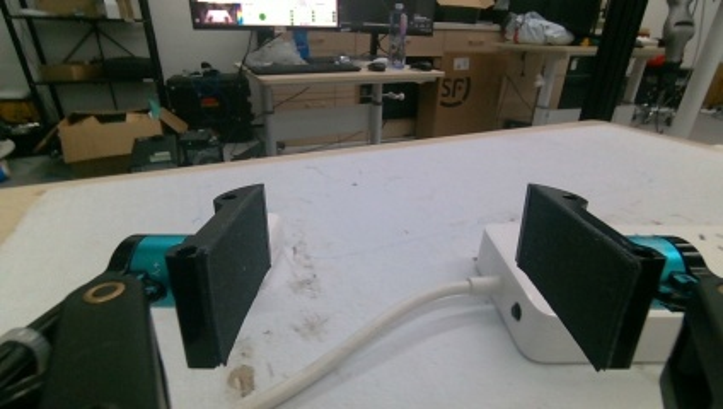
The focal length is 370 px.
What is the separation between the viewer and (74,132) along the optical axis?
1.963m

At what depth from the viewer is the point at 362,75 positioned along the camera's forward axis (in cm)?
148.5

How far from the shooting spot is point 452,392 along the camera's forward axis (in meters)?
0.163

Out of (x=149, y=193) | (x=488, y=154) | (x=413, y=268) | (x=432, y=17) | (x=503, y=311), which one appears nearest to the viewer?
(x=503, y=311)

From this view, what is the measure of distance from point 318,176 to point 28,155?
283.0 cm

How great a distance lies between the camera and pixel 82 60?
2.534m

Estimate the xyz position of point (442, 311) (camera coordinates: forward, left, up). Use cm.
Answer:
(20.9, -4.6, -6.0)

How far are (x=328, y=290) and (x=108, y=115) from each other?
2575mm

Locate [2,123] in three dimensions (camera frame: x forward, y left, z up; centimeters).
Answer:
(223.8, 218.5, 49.2)

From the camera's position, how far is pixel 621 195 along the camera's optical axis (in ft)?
1.193

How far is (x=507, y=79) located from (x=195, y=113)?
224.5 centimetres

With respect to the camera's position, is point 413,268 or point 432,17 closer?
point 413,268

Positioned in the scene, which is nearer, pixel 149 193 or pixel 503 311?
pixel 503 311

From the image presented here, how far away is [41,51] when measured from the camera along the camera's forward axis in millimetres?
2442

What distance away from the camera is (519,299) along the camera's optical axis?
0.604 ft

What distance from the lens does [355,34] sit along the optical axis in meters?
2.381

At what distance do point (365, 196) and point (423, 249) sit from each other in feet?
0.316

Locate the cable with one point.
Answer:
(367, 334)
